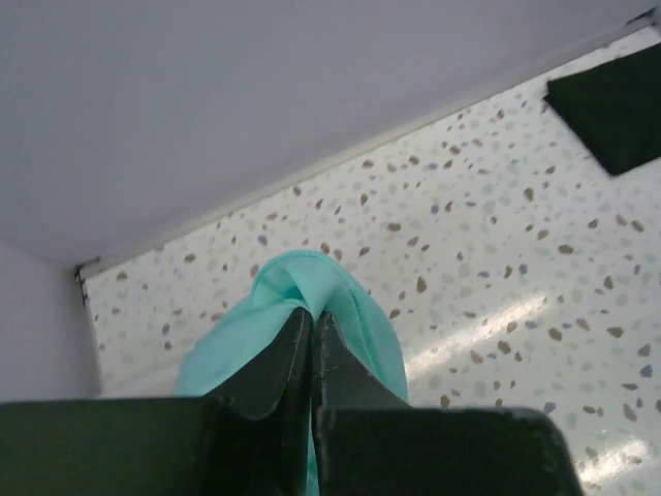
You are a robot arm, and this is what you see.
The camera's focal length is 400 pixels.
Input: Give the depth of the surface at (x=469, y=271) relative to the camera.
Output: I'd say 23.2 inches.
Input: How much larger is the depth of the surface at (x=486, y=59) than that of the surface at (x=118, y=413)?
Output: Roughly 25.4 inches farther from the camera.
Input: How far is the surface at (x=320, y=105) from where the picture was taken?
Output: The depth is 23.8 inches.
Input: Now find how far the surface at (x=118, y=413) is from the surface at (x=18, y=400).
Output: 23.7 inches or so.
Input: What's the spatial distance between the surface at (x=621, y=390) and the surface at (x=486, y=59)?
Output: Looks like 21.3 inches.
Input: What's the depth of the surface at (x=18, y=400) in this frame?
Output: The depth is 18.9 inches.
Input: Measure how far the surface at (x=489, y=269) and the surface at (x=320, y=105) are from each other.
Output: Close to 13.7 inches.
